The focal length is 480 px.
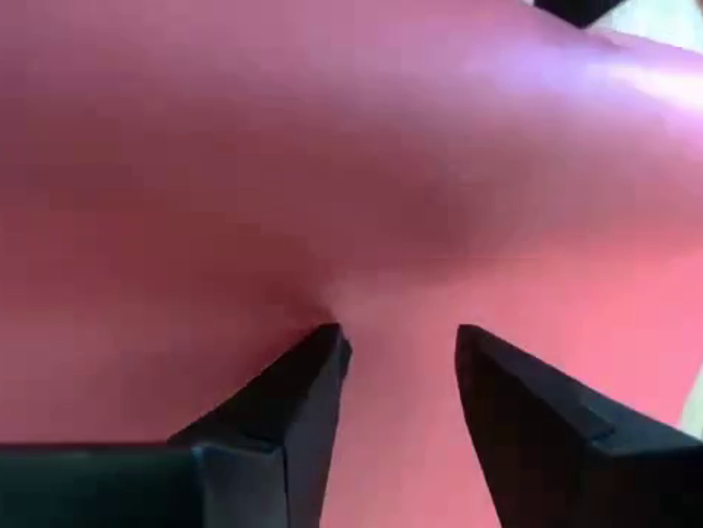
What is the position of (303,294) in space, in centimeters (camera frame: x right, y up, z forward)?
(-1.1, -0.7, 11.4)

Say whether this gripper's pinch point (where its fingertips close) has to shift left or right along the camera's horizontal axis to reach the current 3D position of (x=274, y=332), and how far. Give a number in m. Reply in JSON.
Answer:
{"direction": "left", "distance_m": 0.030}

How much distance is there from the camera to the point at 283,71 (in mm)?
100

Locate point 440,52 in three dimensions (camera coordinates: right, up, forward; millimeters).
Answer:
(21, 49, 110)

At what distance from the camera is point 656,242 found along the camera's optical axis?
148 mm

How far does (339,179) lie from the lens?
10.8 cm

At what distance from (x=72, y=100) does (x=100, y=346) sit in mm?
49

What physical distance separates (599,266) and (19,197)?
150 mm

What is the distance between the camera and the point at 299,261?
111mm

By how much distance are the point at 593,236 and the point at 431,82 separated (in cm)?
6.9

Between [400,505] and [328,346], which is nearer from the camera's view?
[328,346]

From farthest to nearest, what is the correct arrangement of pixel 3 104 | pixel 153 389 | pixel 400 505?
1. pixel 400 505
2. pixel 153 389
3. pixel 3 104

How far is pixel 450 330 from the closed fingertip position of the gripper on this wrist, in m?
0.027

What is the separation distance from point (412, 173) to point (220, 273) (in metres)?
0.050

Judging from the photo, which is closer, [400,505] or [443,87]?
[443,87]

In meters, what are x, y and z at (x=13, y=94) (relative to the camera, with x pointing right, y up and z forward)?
(-0.060, 0.030, 0.085)

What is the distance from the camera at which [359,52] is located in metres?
0.104

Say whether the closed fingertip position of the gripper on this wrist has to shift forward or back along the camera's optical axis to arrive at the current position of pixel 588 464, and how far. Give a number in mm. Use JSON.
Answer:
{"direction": "back", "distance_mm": 53}

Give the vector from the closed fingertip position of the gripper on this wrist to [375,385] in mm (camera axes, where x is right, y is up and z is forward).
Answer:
(-5, -12, 15)

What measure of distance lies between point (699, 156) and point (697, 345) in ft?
0.260

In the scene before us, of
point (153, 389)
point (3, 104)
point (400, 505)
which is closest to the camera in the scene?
point (3, 104)

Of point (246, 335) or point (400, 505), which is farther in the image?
point (400, 505)

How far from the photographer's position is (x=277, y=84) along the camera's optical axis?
0.100m

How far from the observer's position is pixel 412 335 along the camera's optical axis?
127mm

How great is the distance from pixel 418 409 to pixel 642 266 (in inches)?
3.45

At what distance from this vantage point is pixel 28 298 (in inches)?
3.69

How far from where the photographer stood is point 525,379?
76 mm
